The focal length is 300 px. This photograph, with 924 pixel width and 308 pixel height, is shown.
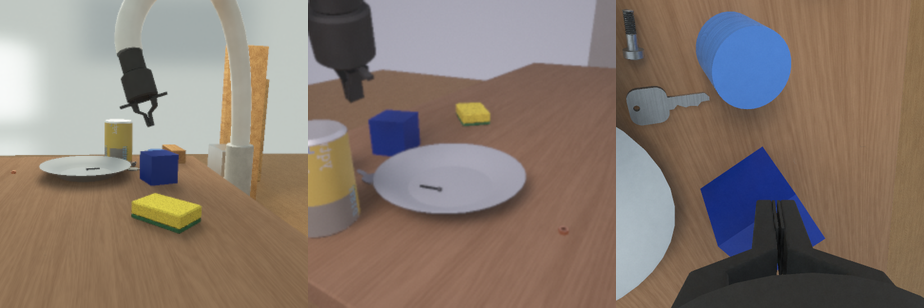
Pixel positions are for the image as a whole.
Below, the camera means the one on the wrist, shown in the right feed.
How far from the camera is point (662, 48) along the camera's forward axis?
6.88 inches

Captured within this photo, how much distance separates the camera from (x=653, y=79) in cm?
18.2

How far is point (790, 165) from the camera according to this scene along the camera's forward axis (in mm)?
264

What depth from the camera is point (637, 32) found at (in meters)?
0.165

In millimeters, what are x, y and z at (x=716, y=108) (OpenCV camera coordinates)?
(-38, -32, 208)

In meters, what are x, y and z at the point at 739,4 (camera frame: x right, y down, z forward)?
(-0.018, -0.089, 0.179)

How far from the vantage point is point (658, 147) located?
0.679 feet

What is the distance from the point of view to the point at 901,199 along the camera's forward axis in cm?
194.3

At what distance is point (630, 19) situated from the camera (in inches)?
6.07

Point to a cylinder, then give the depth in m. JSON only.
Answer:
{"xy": [743, 59], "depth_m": 0.151}

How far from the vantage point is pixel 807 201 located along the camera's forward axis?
0.976 feet

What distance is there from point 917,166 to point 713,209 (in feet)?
6.008

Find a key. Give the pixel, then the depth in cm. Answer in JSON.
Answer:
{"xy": [658, 104], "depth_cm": 18.8}

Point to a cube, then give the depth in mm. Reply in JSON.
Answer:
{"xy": [741, 198], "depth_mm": 213}

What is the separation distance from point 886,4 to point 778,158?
0.136m

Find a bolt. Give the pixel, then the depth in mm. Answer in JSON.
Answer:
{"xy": [631, 37], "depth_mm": 158}
